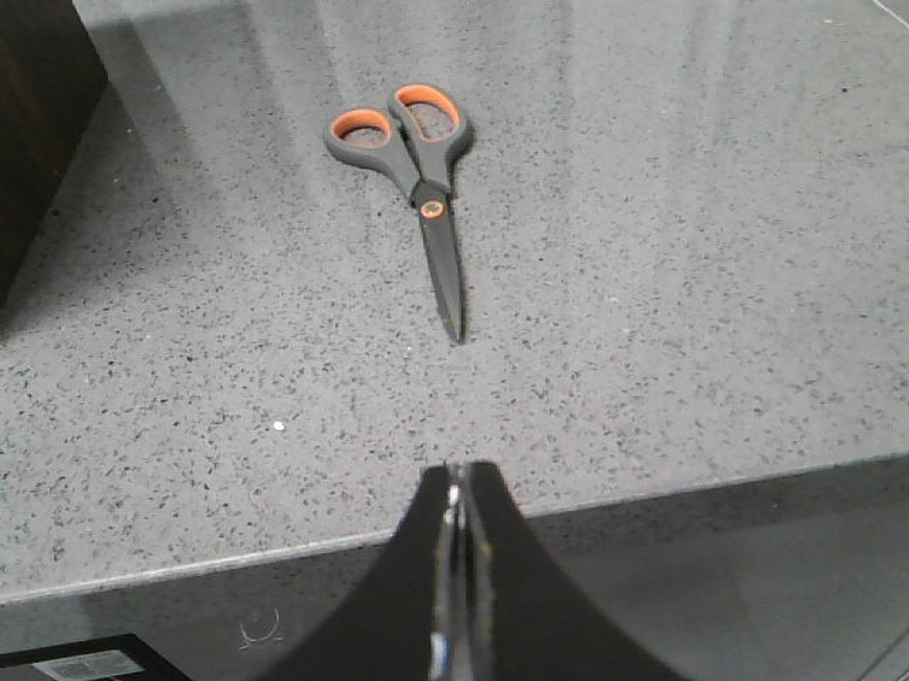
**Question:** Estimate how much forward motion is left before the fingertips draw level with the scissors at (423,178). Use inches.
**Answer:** 10.2 in.

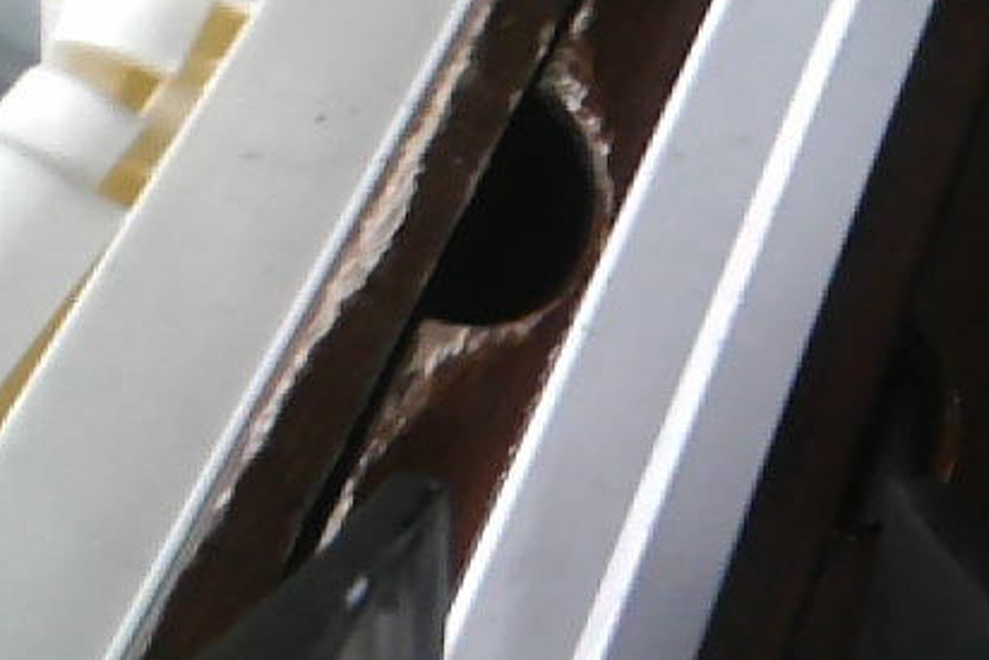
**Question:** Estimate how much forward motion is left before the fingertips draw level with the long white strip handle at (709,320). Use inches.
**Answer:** 1.7 in.

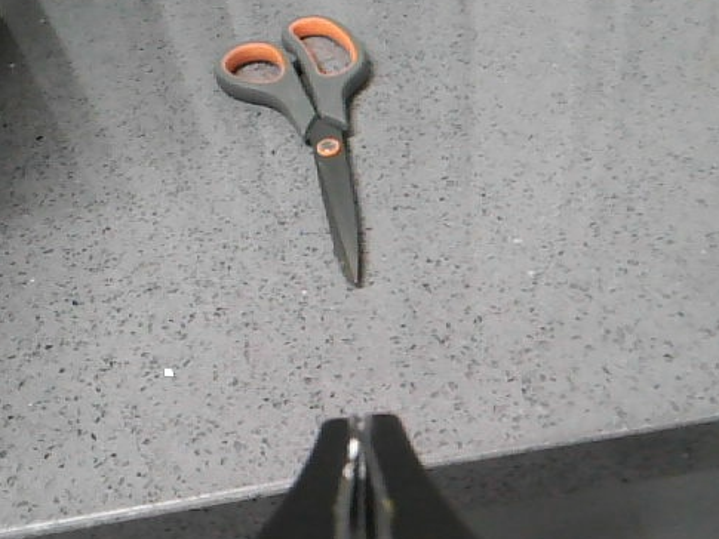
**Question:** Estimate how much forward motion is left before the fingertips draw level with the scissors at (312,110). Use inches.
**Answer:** 10.3 in.

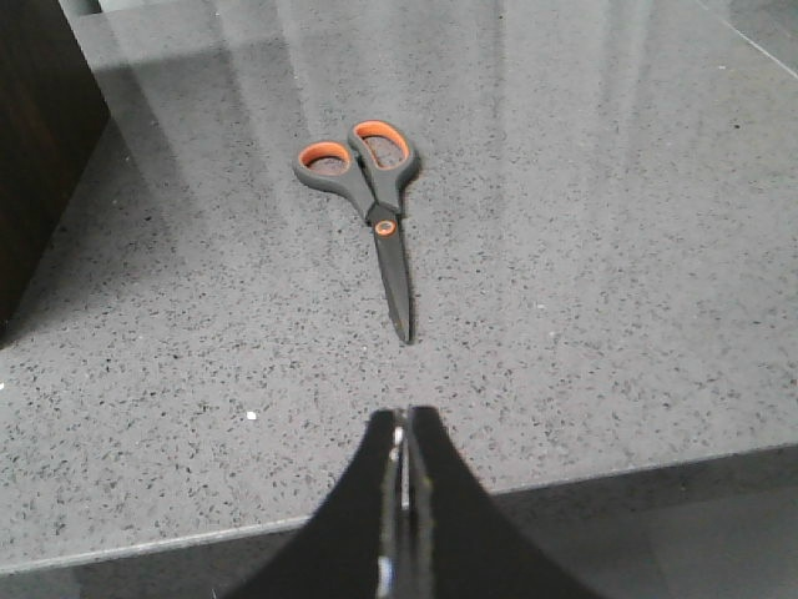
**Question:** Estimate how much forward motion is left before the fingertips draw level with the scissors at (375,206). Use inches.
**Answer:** 10.1 in.

